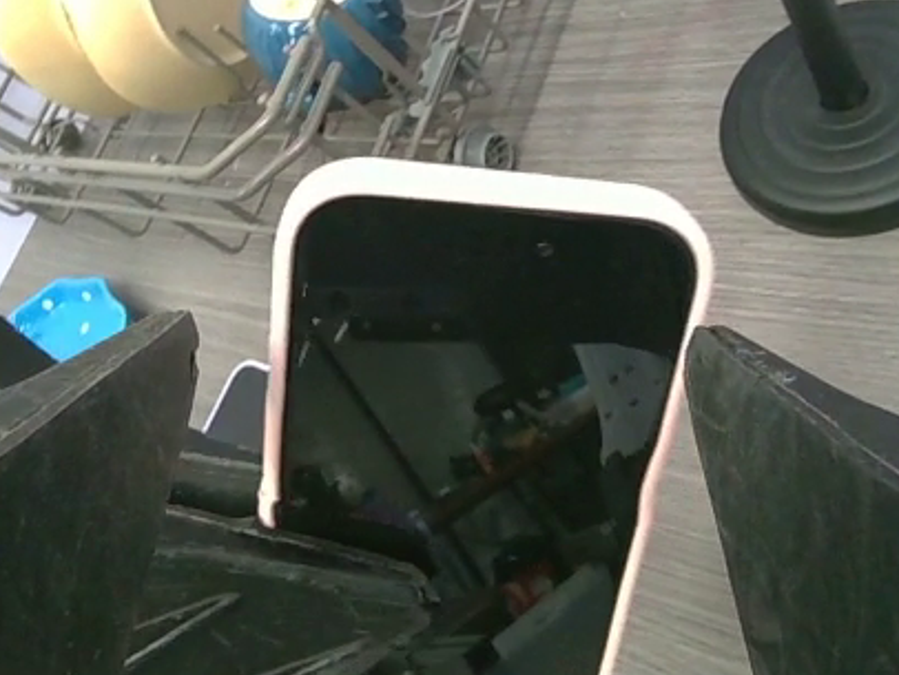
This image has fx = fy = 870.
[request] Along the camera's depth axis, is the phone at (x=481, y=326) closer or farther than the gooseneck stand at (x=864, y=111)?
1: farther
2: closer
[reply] 2
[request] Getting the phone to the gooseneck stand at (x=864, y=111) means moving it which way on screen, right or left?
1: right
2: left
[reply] 1
